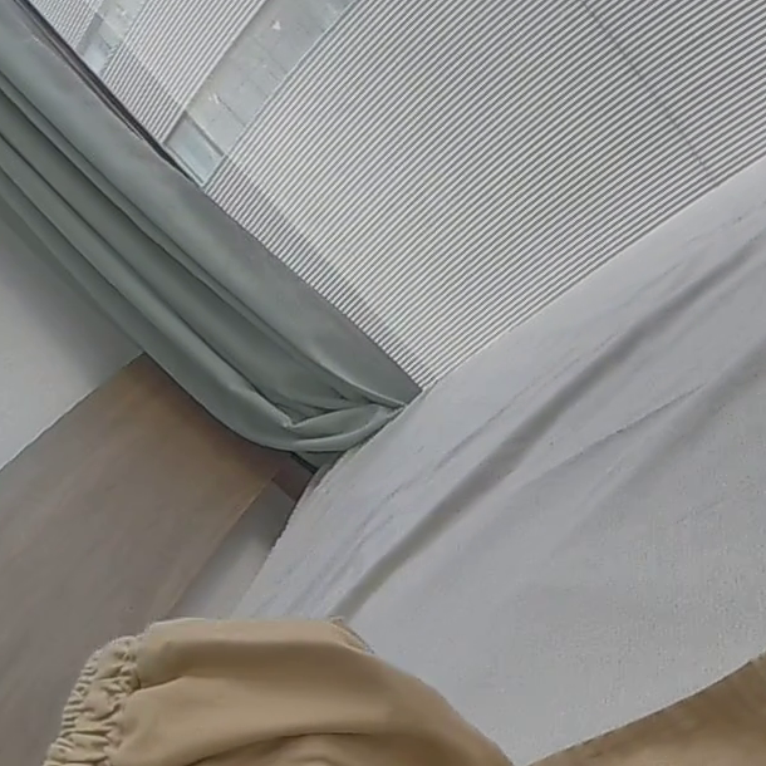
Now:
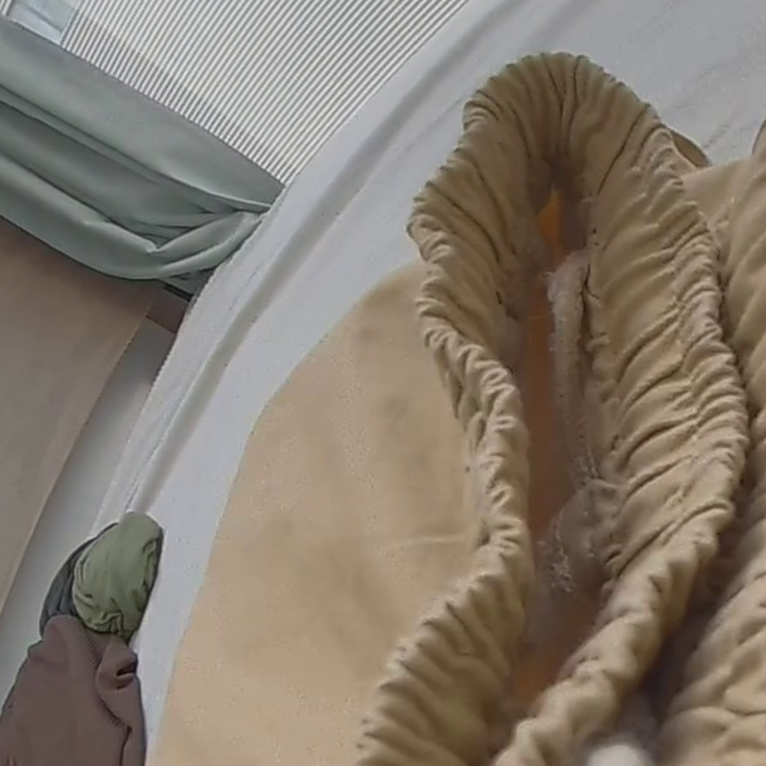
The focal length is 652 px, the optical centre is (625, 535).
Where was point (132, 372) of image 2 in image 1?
[249, 530]
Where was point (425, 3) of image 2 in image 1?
[570, 243]
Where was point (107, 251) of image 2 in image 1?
[246, 416]
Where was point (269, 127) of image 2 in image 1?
[409, 323]
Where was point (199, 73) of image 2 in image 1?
[355, 268]
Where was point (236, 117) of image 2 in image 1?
[384, 314]
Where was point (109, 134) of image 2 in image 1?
[266, 311]
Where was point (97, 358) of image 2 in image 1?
[219, 513]
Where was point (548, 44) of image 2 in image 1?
[714, 415]
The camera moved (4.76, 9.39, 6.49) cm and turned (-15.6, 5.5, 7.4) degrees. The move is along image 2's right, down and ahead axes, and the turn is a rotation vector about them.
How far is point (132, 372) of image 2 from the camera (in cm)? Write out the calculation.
Same point in image 1: (249, 530)
Lens distortion: too large to triangulate
Depth ≈ 107.9 cm
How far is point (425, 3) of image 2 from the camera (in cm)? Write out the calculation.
Same point in image 1: (570, 243)
Lens distortion: too large to triangulate
Depth ≈ 90.2 cm
